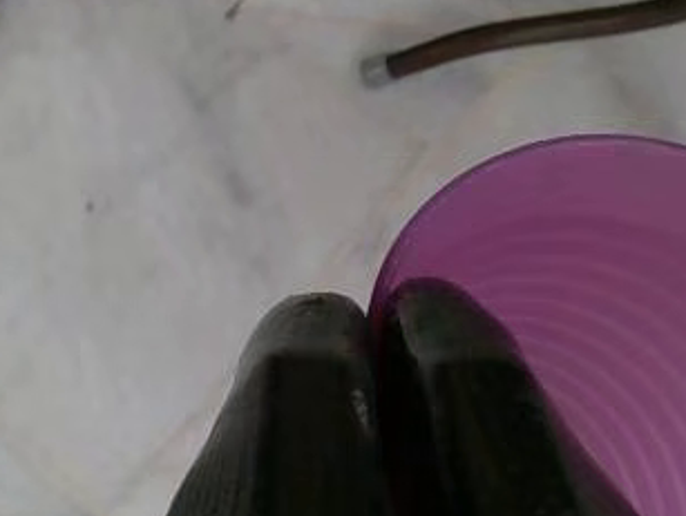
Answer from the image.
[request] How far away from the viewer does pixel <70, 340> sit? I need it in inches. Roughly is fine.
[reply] 28 inches.
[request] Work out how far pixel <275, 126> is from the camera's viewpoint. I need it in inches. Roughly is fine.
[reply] 30 inches.
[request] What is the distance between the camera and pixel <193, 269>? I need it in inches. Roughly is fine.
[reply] 29 inches.
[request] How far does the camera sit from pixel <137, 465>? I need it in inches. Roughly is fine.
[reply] 27 inches.
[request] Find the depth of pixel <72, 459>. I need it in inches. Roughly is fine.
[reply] 27 inches.
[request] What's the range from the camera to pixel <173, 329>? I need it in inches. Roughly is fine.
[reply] 28 inches.
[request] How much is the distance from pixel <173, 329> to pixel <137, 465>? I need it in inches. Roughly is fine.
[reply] 4 inches.
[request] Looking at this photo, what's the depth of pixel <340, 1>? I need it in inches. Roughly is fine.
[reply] 31 inches.
